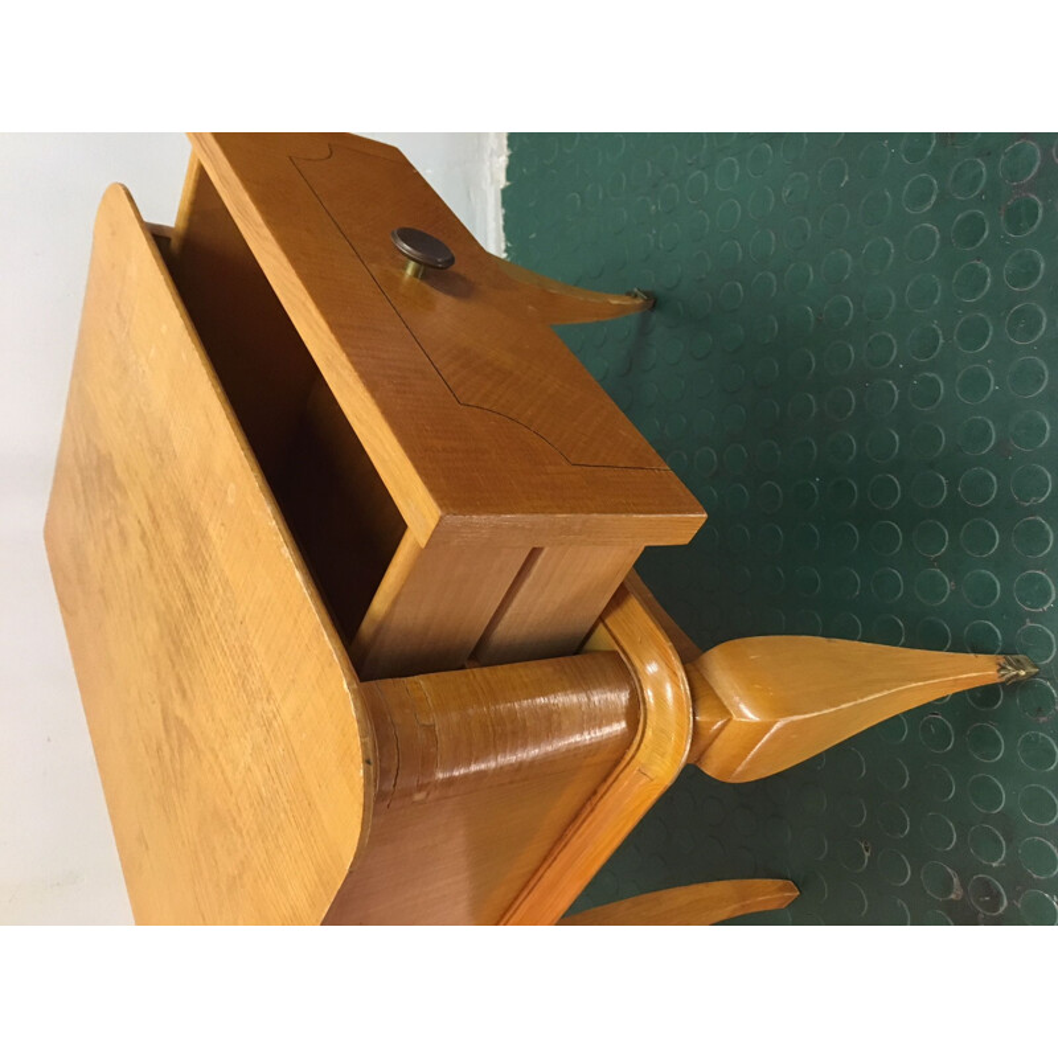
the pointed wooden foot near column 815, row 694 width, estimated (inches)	2.7
